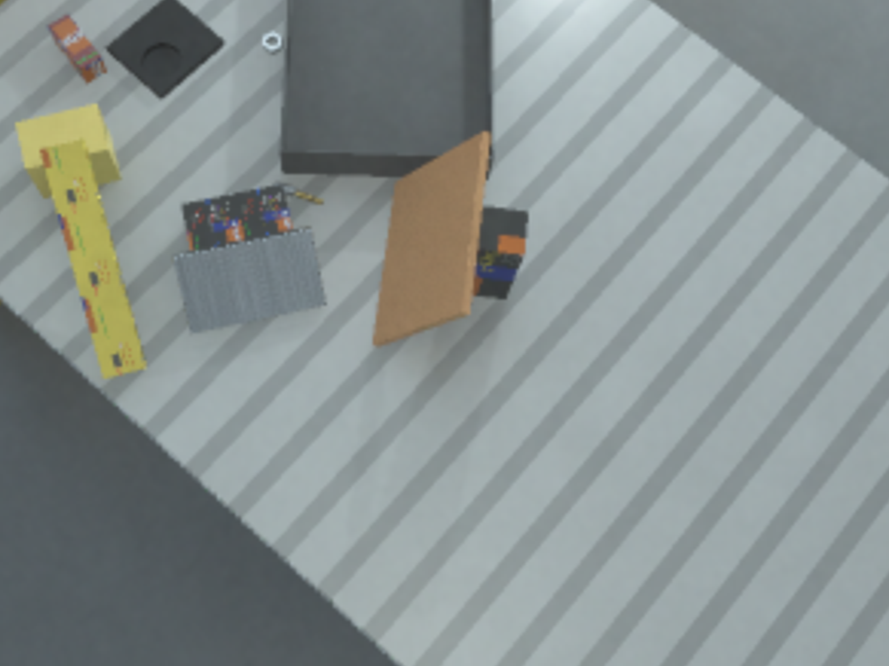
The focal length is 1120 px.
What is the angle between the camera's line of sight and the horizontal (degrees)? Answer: 72°
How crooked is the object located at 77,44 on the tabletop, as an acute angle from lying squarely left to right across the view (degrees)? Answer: 52°
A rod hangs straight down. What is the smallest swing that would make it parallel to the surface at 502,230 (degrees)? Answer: 90°
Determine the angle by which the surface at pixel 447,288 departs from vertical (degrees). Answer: 30°
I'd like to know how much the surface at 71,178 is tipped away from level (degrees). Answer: 18°
